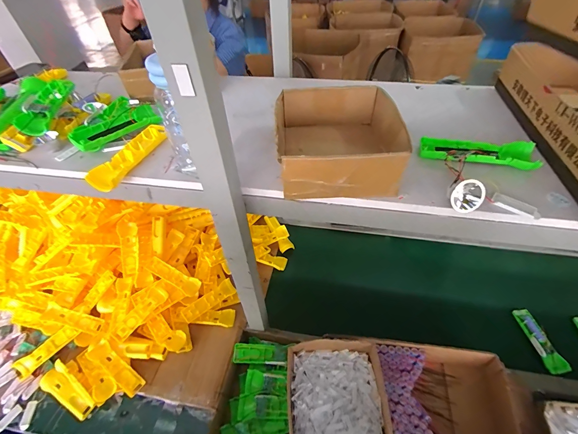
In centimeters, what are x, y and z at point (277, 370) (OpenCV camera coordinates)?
(-2.7, 37.8, 71.3)

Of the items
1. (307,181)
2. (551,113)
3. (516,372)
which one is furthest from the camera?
(516,372)

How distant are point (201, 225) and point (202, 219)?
0.85 inches

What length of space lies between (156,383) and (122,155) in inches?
23.88

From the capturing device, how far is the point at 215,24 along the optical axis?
112.8 cm

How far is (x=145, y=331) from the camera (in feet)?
2.722

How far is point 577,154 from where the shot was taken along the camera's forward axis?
1.275 feet

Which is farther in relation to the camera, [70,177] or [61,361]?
[61,361]

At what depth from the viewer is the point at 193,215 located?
95.9 centimetres

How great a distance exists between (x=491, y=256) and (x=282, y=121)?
898 millimetres

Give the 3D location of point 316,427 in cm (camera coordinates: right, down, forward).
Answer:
(5.5, 42.1, 57.7)

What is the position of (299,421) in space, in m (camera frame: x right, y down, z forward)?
(0.022, 0.417, 0.588)

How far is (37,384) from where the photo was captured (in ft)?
2.506

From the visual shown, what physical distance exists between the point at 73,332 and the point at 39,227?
0.357 metres

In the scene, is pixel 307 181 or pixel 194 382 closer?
pixel 307 181

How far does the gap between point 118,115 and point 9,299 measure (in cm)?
76.5

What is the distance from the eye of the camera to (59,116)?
1.837ft

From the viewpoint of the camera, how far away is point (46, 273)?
2.806 feet

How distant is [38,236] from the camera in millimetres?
906

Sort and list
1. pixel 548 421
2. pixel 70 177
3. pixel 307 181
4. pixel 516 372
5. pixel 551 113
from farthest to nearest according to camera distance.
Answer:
pixel 516 372, pixel 548 421, pixel 70 177, pixel 551 113, pixel 307 181

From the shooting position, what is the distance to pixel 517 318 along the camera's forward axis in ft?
2.740

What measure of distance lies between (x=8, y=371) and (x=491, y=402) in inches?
48.42

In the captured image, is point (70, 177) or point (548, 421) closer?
point (70, 177)
